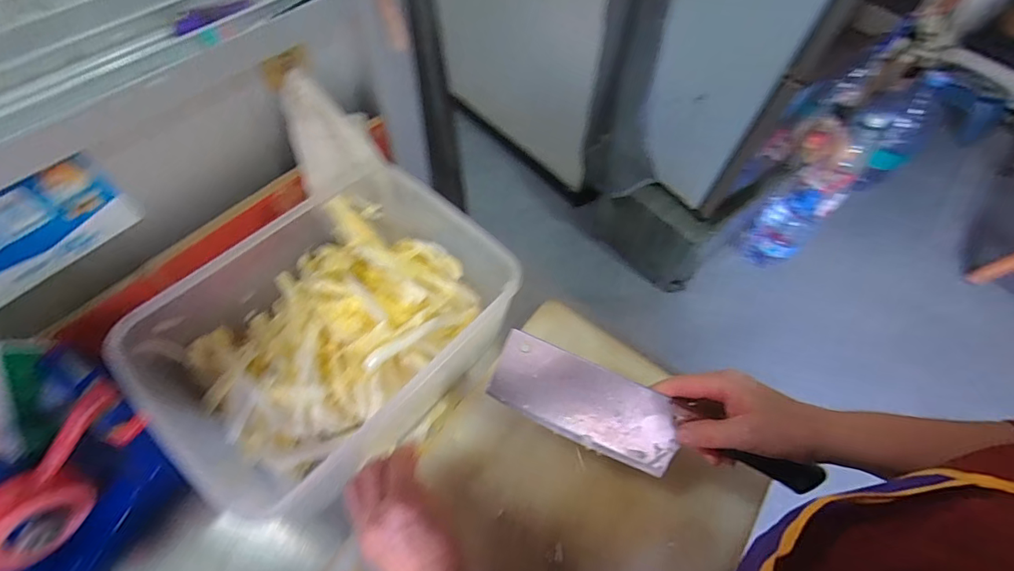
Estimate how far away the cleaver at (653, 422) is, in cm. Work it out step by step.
Opposite edges: (495, 366), (818, 486)
Actual size ≈ 31.1 cm
Size in the image = √((818 − 495)² + (486 − 366)²) = 345 px
Focal length ≈ 460 px
Depth = focal length × actual size / size in the image = 460 × 31.1 / 345 = 41.5 cm
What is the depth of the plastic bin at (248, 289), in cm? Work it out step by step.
Opposite edges: (169, 459), (488, 231)
Actual size ≈ 41.8 cm
Size in the image = √((488 − 169)² + (459 − 231)²) = 392 px
Depth = focal length × actual size / size in the image = 460 × 41.8 / 392 = 49.1 cm
